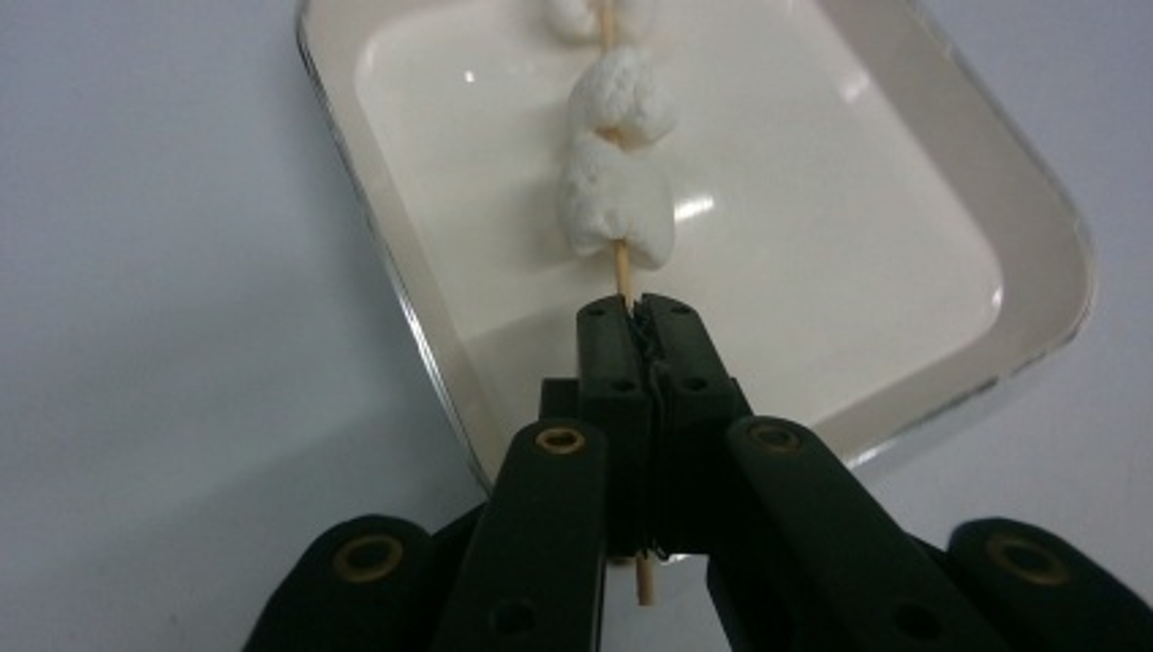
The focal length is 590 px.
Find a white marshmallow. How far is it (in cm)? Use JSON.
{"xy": [613, 196], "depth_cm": 10.2}
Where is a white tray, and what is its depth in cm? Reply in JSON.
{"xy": [879, 267], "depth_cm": 14.7}
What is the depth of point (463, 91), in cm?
14.9
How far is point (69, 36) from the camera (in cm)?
14.2
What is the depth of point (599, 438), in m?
0.07
